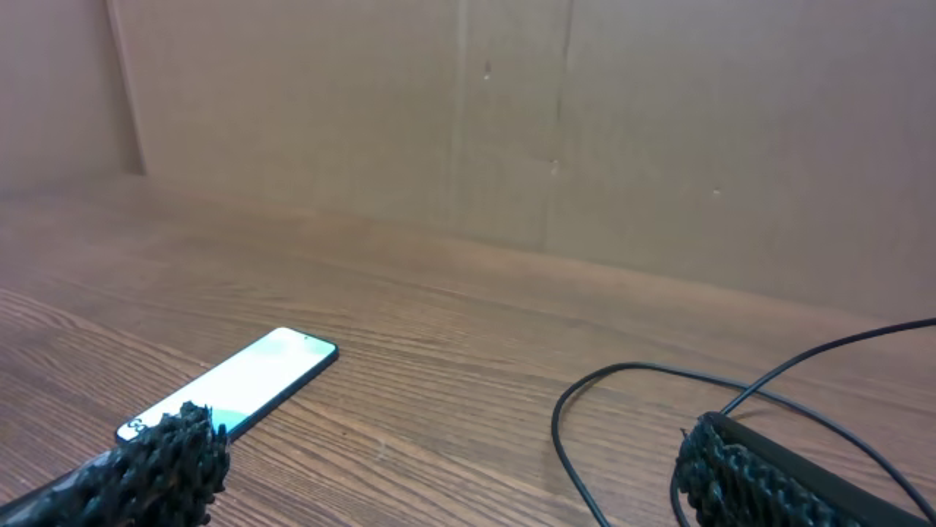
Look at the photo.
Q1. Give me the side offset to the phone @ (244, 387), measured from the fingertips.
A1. left by 17.8 centimeters

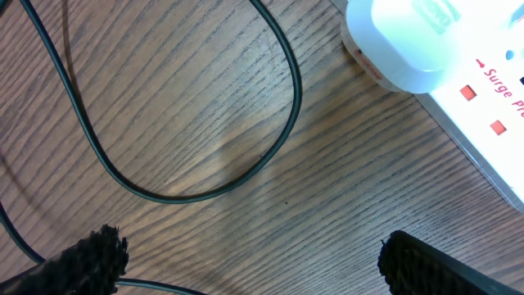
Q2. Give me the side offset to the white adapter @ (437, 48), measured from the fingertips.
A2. right by 6.4 centimeters

